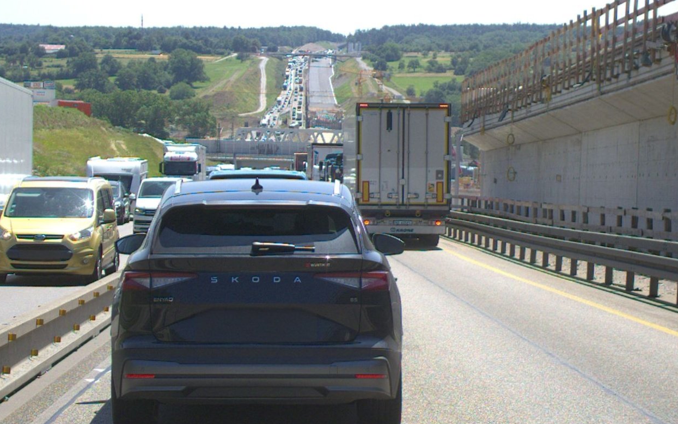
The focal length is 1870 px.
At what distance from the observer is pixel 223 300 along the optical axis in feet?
35.0

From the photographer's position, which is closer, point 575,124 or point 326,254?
point 326,254

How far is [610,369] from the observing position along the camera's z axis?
16387 mm

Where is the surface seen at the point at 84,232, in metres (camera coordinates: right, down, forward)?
(-4.24, 0.34, 30.95)

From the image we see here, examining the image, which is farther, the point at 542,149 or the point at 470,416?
the point at 542,149

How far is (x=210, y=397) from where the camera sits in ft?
35.2

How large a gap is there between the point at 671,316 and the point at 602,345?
4.94 m

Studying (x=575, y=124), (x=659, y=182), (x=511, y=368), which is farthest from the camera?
(x=575, y=124)

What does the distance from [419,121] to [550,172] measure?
21.4m

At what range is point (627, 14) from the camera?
48.0 m

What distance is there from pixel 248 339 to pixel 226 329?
0.18m

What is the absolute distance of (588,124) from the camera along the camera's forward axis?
198 ft

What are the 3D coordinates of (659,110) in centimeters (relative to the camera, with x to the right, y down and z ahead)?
(824, -259, 4813)

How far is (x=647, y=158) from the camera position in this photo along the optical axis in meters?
51.0

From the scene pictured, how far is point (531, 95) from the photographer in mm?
66861

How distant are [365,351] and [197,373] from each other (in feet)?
3.19

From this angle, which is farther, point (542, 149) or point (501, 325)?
point (542, 149)

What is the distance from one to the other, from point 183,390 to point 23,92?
31333mm

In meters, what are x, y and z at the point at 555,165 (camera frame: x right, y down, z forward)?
(8.13, -1.70, 70.02)

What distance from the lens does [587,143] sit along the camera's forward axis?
204 ft

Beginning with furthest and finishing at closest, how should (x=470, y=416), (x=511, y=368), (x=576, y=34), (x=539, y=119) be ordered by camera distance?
1. (x=539, y=119)
2. (x=576, y=34)
3. (x=511, y=368)
4. (x=470, y=416)

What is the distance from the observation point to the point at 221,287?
10.7m

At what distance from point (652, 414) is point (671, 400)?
2.86 ft
